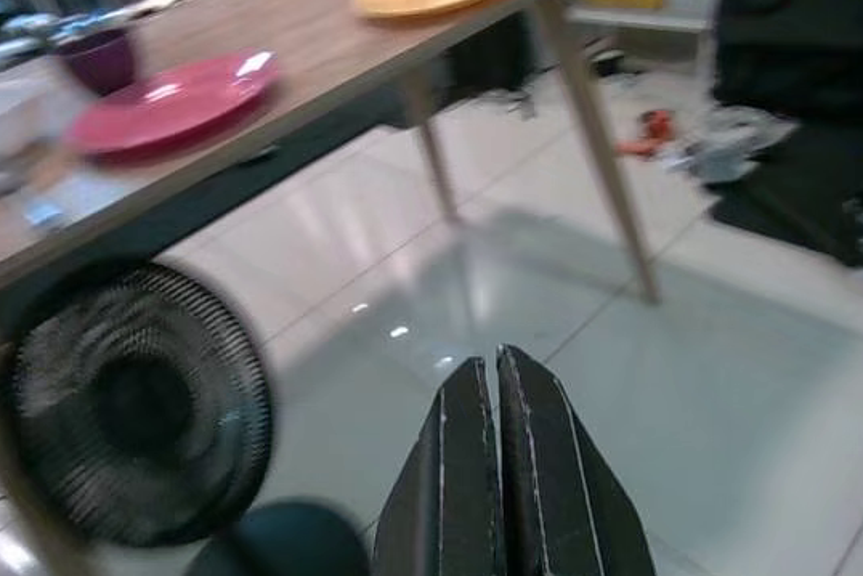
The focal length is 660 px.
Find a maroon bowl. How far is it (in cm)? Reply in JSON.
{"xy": [98, 58], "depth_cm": 63.3}
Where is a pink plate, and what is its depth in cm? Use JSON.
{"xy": [233, 85], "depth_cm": 60.0}
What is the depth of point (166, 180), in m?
0.510
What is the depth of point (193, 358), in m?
0.674
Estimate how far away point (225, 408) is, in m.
0.675
